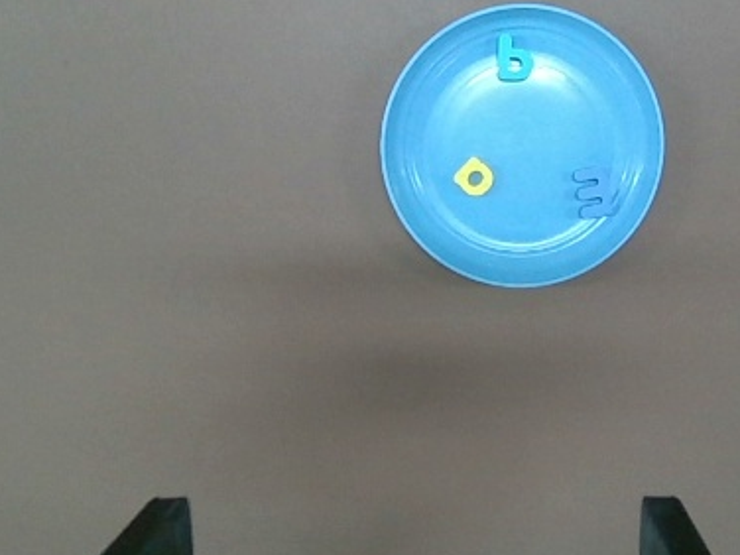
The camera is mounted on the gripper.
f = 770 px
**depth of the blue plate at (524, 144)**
About 54.7 centimeters

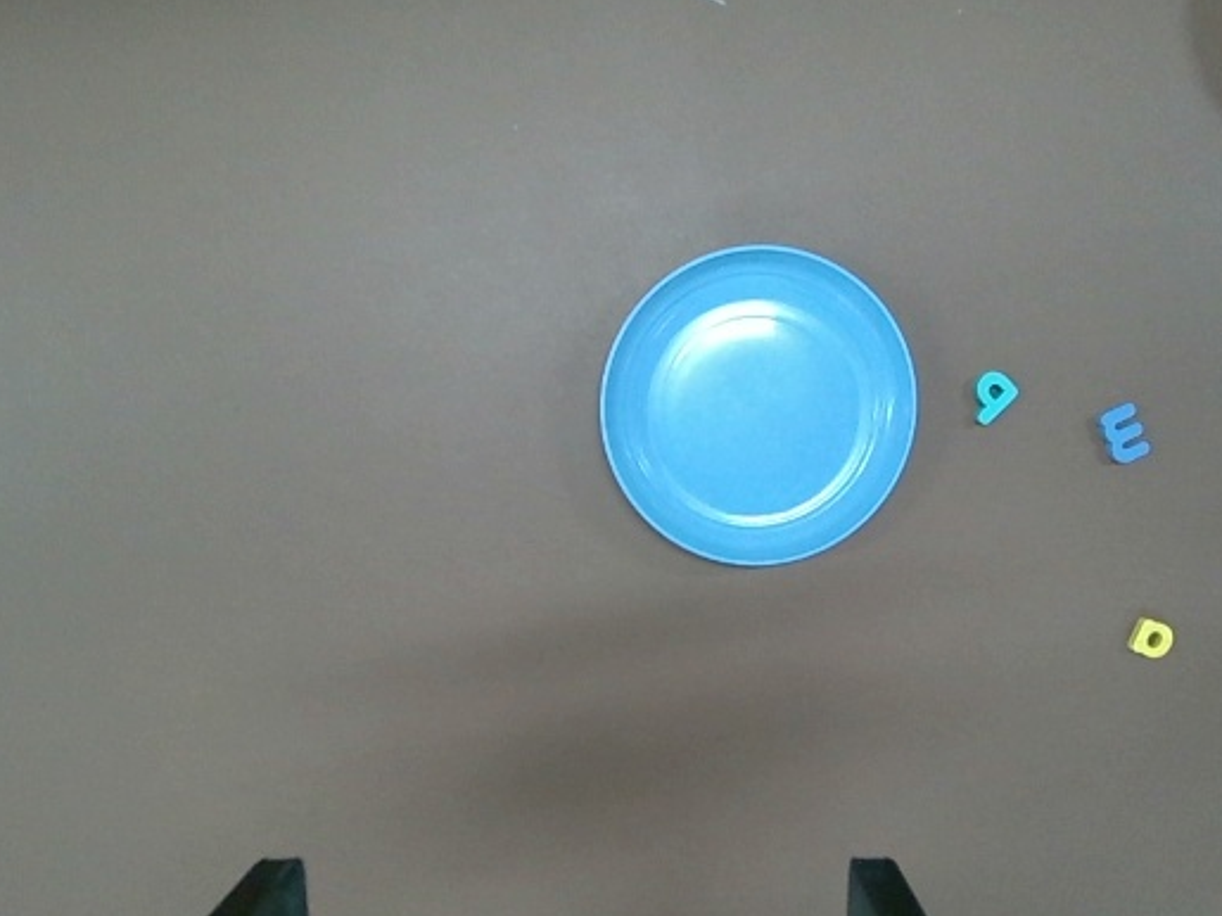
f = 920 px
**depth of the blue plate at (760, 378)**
About 58.4 centimeters

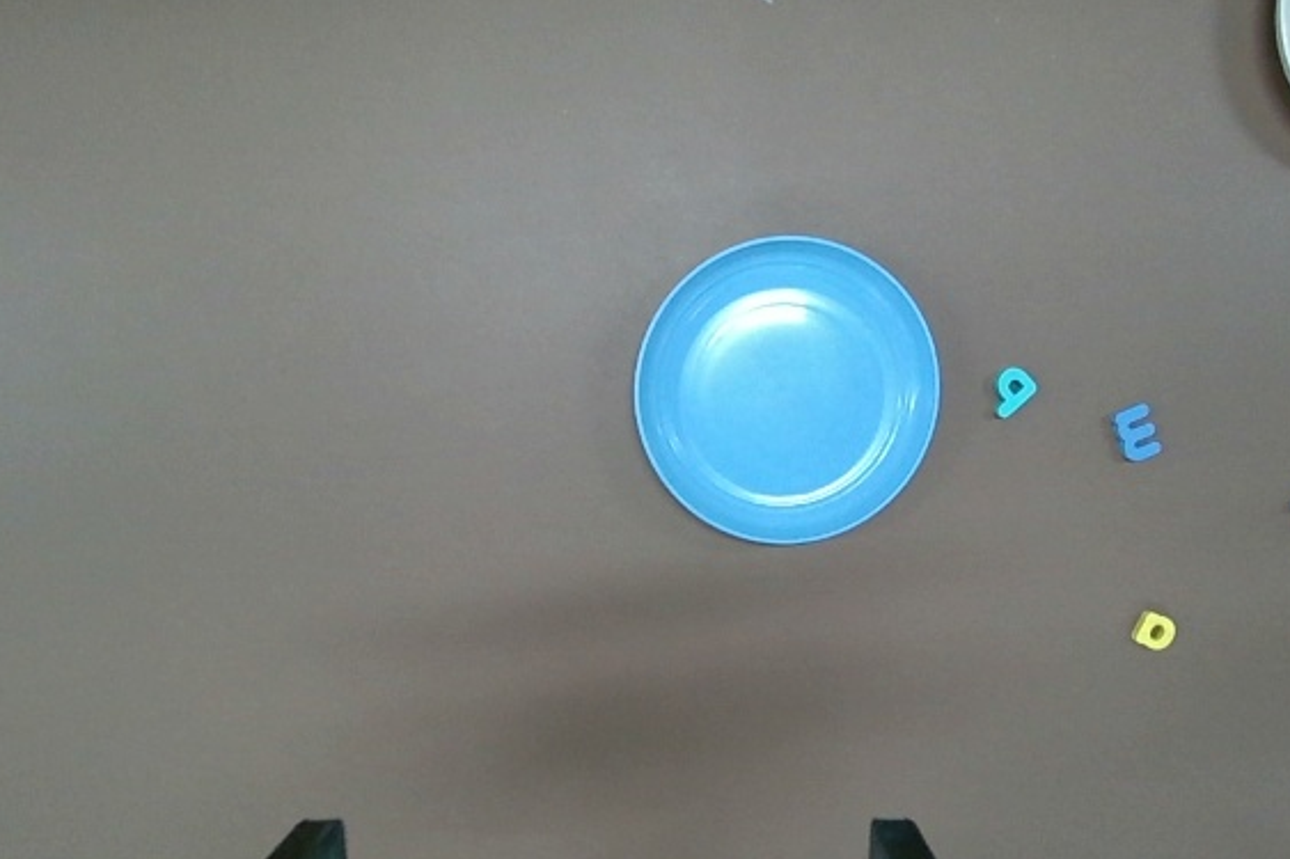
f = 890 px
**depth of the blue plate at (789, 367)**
About 58.5 centimeters

